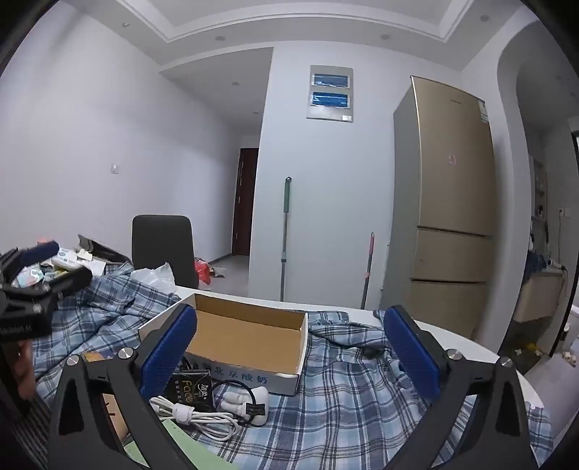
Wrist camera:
the point at (400, 209) camera distance: 1.20m
camera range to the point at (359, 262): 1.45m
the point at (180, 332) vs the point at (218, 92) farther: The point at (218, 92)
front-most of the point at (311, 256), the point at (375, 407): The point at (375, 407)
the point at (379, 127) distance from lens: 1.33m
